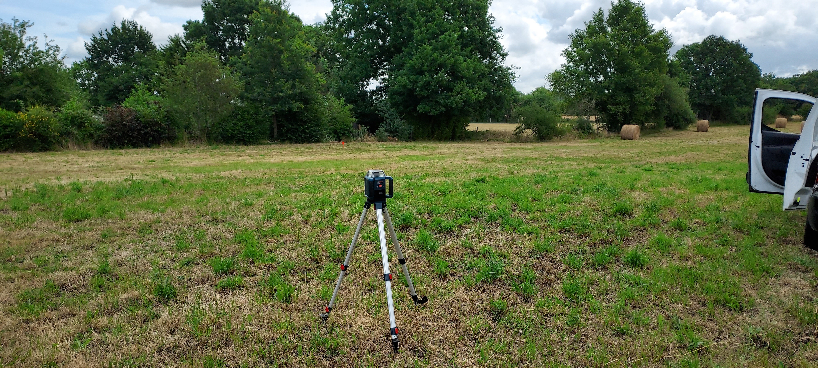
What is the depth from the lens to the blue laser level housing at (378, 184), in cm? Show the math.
Edge pixels: (378, 169), (378, 201)
Real size across the line of sight ≈ 22.8 cm
Size in pixels = 201 − 169 = 32 px
Focal length ≈ 440 px
Depth = focal length × real size / size in pixels = 440 × 22.8 / 32 = 313.5 cm
